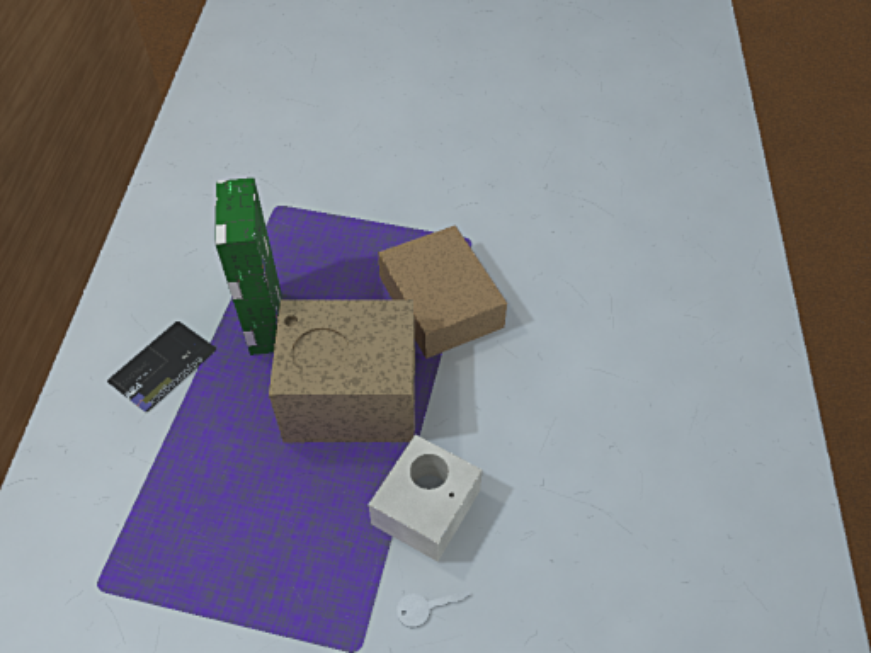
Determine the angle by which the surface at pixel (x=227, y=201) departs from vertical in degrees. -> ~90°.
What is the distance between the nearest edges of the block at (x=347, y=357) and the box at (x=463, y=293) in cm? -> ~0.6 cm.
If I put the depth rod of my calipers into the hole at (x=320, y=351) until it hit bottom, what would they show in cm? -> ~0.3 cm.
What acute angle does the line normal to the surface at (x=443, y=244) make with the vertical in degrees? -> ~0°.
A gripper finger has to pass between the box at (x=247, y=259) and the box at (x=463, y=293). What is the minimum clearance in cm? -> ~9.7 cm.
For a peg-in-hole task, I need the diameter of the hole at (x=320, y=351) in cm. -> ~4.7 cm.
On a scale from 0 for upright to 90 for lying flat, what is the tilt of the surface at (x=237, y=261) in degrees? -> ~0°.
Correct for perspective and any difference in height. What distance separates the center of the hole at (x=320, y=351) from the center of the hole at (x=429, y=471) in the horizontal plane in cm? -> ~12.4 cm.
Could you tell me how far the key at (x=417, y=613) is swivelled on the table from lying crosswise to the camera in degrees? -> ~25°.
